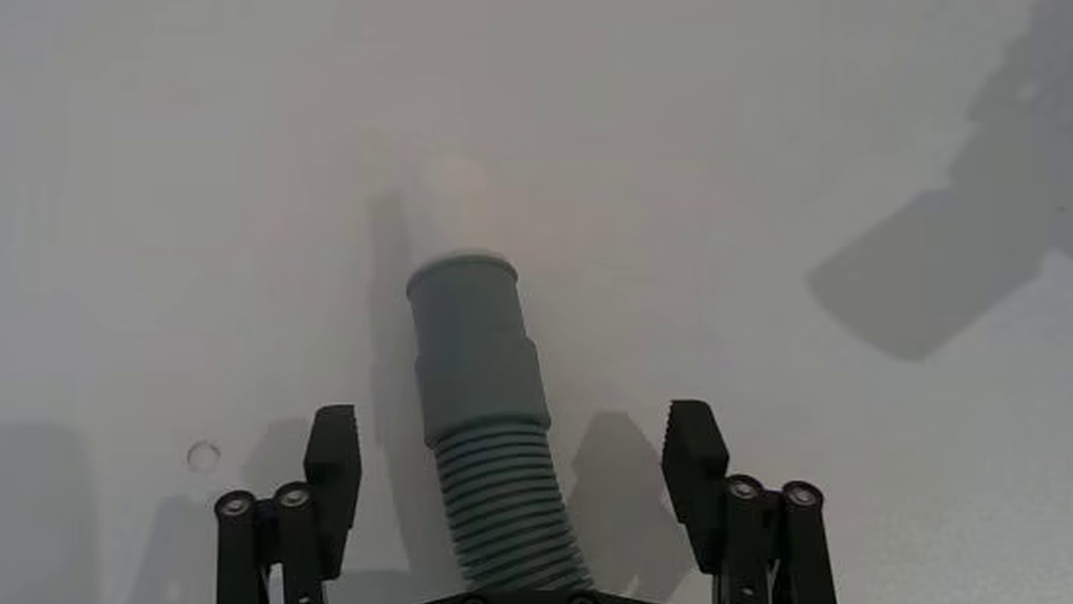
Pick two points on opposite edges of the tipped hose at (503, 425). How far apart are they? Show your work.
Real size ≈ 2.6 cm
Opposite edges: (426, 444), (548, 415)
Apparent size = √((548 − 426)² + (444 − 415)²) = 125 px
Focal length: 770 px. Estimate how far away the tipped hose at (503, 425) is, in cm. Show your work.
Distance = focal length × real size / apparent size = 770 × 2.6 / 125 = 16.0 cm
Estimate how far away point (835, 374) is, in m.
0.18
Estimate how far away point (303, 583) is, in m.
0.13
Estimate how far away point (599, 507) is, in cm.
17.2
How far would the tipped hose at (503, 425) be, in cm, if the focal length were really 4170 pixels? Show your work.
Distance = focal length × real size / apparent size = 4170 × 2.6 / 125 = 86.7 cm
